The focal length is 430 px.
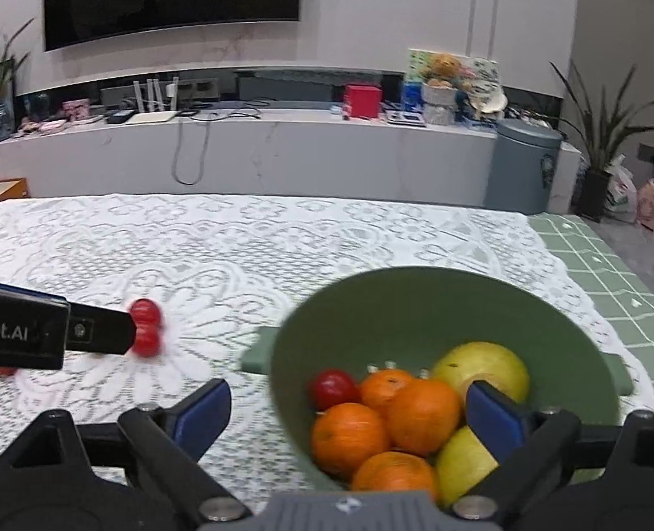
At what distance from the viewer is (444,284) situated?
0.292 m

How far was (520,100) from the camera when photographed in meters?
1.675

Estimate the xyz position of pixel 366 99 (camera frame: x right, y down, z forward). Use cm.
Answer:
(14.7, -65.3, 159.3)

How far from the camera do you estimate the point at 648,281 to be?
125.1cm

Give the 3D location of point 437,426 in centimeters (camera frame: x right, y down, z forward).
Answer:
(5.7, 8.3, 20.6)

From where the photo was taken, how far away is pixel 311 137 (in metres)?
1.553

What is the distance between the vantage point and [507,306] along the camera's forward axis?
0.277 m

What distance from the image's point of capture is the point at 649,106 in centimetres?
158.0

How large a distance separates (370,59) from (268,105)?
0.472 m

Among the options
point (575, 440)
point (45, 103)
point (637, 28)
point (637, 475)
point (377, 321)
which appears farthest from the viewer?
point (45, 103)

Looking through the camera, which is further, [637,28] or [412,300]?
[637,28]

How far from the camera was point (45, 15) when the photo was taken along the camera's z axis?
1.390 m

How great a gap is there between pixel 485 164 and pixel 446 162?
0.511ft

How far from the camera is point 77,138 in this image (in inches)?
60.94

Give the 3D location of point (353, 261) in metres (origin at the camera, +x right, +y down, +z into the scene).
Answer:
(0.028, -0.004, 0.457)

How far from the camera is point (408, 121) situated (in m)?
1.581

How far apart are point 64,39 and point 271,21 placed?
37.57 inches

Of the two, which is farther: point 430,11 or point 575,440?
point 430,11

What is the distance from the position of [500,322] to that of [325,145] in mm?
1382

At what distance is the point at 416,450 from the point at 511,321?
0.391 ft

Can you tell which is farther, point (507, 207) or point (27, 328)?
point (507, 207)

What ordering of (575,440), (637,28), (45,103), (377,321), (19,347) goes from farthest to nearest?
(45,103) → (637,28) → (377,321) → (19,347) → (575,440)

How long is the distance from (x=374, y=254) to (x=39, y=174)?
1.848 meters
